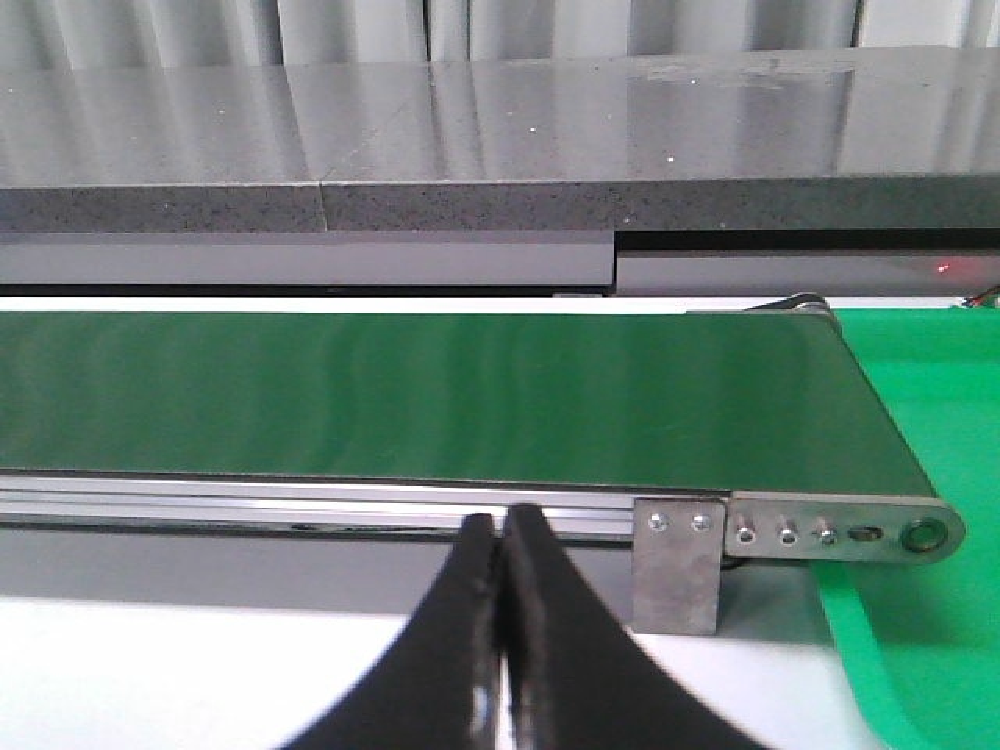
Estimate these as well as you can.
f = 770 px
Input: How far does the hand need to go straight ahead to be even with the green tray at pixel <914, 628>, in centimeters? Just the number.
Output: 15.6
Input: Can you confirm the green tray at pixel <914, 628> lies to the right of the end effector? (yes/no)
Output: Yes.
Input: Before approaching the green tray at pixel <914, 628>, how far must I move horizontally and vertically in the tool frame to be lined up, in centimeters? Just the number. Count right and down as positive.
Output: 16.4, 14.0
